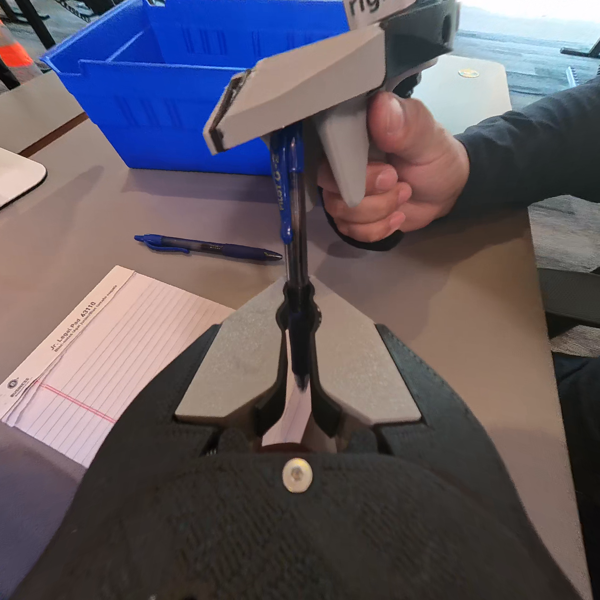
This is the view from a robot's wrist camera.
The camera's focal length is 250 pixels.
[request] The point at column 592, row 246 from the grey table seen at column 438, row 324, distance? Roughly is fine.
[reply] That's roughly 175 centimetres.
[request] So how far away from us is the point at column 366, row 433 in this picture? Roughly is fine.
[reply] About 6 centimetres from the camera.
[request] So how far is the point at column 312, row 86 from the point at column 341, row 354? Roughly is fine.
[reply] Best guess: 8 centimetres.
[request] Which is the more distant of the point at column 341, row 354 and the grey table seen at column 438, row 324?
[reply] It's the grey table seen at column 438, row 324.
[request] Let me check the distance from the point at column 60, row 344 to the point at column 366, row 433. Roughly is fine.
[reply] It's about 24 centimetres.
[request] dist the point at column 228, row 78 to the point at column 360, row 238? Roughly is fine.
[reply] About 18 centimetres apart.
